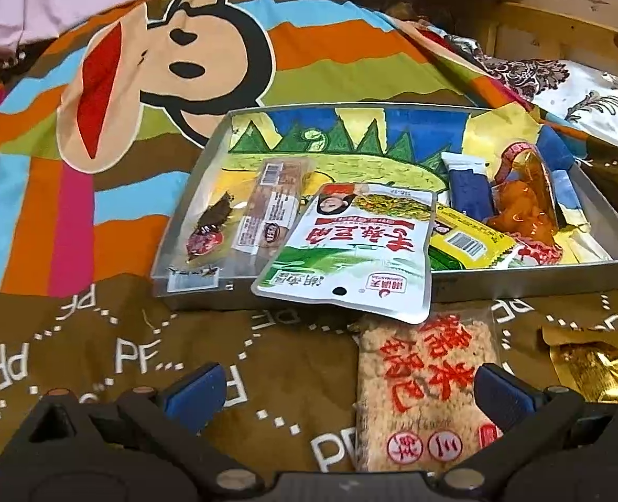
Input: Where along the depth axis is the red-lettered beige rice cracker pack at pixel <424, 391>, counting from the camera (centimeters)?
Output: approx. 17.4 cm
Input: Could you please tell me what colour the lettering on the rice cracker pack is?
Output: The lettering on the rice cracker pack is red.
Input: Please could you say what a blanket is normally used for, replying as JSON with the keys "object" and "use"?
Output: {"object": "blanket", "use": "keeping people warm, usually on a bed"}
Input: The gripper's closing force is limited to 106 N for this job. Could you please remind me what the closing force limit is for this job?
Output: 106 N
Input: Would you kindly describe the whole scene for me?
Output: A shallow box holding several packaged snacks rests on a colourful blanket with a cartoon monkey face. More packets lie on the blanket in front of it, and the dark jaws of a gripper reach in from the bottom edge.
